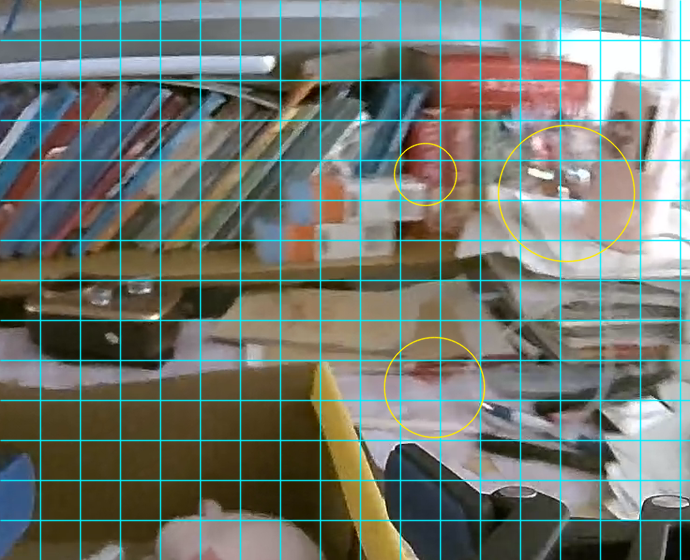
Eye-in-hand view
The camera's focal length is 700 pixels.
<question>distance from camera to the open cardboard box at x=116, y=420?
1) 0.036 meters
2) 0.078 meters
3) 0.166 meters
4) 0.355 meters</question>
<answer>4</answer>
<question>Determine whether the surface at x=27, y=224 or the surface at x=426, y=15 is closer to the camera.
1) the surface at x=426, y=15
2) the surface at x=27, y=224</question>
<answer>2</answer>
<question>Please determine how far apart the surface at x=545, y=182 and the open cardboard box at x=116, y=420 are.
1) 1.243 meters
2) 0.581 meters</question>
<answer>2</answer>
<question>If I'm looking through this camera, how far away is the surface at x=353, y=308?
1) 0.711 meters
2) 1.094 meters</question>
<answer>1</answer>
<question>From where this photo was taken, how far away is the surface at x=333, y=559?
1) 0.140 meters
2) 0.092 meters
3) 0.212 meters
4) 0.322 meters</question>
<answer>4</answer>
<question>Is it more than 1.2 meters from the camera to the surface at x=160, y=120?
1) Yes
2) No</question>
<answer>2</answer>
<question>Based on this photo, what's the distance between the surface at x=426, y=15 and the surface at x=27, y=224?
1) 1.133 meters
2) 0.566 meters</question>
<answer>2</answer>
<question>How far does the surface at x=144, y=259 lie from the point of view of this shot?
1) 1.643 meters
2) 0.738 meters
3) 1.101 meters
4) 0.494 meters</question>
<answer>2</answer>
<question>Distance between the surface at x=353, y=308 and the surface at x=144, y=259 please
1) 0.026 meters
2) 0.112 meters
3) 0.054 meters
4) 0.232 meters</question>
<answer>4</answer>
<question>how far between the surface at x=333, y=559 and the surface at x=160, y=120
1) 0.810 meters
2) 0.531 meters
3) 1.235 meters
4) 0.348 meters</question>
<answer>2</answer>
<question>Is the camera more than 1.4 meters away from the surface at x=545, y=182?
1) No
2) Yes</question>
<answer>1</answer>
